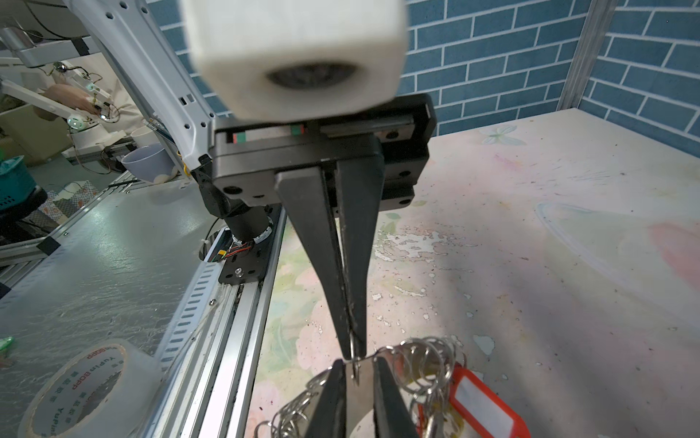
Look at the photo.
Prompt: Should the photographer's focus distance for the tape roll @ 81,405 be set farther or nearer compared with that for the red tag @ 506,425?
Response: farther

Prompt: Lowering the maximum range of a depth filter until one of the red tag @ 506,425 or the tape roll @ 81,405 is dropped, which goes first?
Response: the tape roll

Prompt: If air were blown at the red tag @ 506,425 from the photo's middle outward, which way would the red tag @ 506,425 be pushed, right or left?
Response: right

Prompt: In normalised coordinates running from -1 at the right edge to +1 at the left edge, is the tape roll @ 81,405's horizontal coordinate negative or positive?
Response: positive

Prompt: If a plate must go to the left of both the red tag @ 506,425 and the tape roll @ 81,405 in the image, which one must it go beside, the red tag @ 506,425 or the tape roll @ 81,405?
Response: the tape roll

